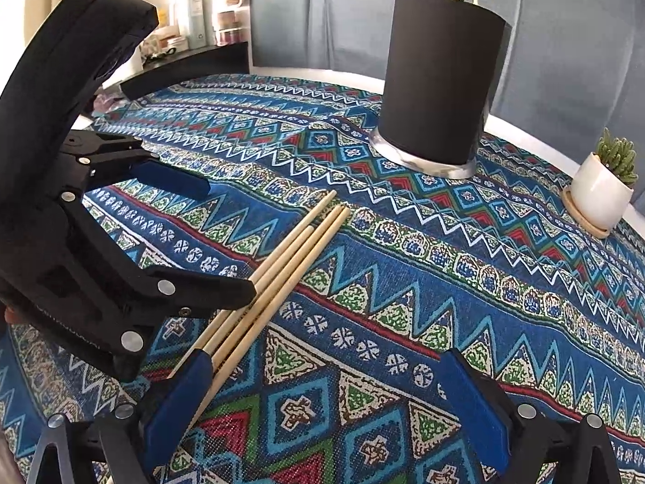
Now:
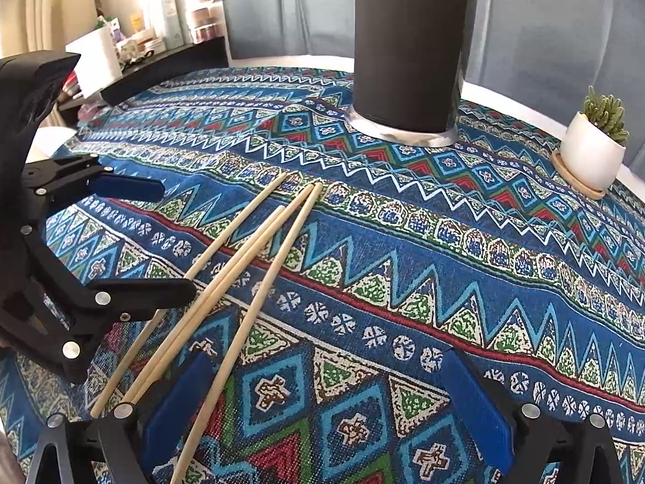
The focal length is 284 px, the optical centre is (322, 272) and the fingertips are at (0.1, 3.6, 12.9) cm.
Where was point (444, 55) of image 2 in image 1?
[474, 91]
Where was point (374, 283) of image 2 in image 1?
[398, 312]
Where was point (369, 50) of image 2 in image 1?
[401, 77]
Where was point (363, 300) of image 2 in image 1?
[387, 328]
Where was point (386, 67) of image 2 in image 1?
[415, 96]
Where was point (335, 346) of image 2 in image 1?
[360, 371]
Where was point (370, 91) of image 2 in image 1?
[398, 119]
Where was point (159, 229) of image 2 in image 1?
[182, 236]
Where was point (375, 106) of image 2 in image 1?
[401, 133]
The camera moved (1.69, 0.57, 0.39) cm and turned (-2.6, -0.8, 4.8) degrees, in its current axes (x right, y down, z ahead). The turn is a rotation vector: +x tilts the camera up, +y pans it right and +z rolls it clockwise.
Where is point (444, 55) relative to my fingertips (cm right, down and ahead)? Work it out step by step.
In image 1: (474, 91)
Lens distortion: too large to triangulate
Depth ~ 15.7 cm
Right of the camera ~ 9.5 cm
Down from the camera ~ -17.0 cm
Offset = (right, down, depth) - fingertips = (9.5, -17.0, 15.7) - (0.1, 3.6, 12.9) = (9.4, -20.6, 2.8) cm
Would the fingertips close on that exact spot? no
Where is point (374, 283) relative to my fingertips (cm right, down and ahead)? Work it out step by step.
In image 1: (398, 312)
Lens distortion: small
With the camera's turn undone = (398, 312) rotated by (2.6, 0.8, -4.8) degrees = (404, 292)
Parallax in x = 404 - 374 = 30 px
Pixels from centre = 404 - 322 = 82 px
Depth = (focal length * move right - pixels from centre * move ahead) / parallax = (284 * 1.69 - 82 * 0.39) / 30 = (479.96 - 31.98) / 30 = 447.98 / 30 = 14.9 cm
Right of the camera = (x - centre x) * depth / focal length = (374 - 322) * 14.9 / 284 = 2.7 cm
Down from the camera = (y - centre y) * depth / focal length = (283 - 272) * 14.9 / 284 = 0.6 cm
Offset = (right, down, depth) - fingertips = (2.7, 0.6, 14.9) - (0.1, 3.6, 12.9) = (2.6, -3.0, 2.0) cm
Would the fingertips close on that exact spot? no
